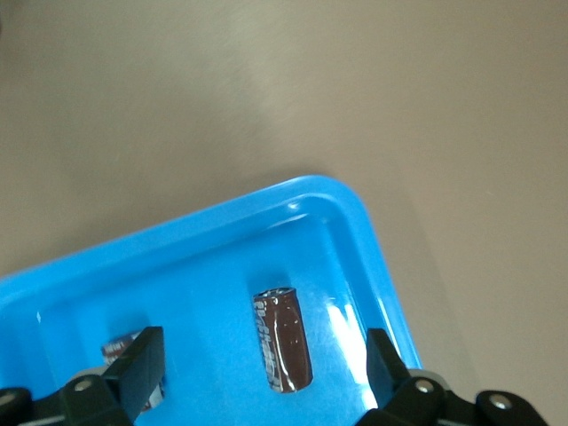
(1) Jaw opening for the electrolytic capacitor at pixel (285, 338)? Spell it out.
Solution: three centimetres
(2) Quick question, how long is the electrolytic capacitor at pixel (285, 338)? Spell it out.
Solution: six centimetres
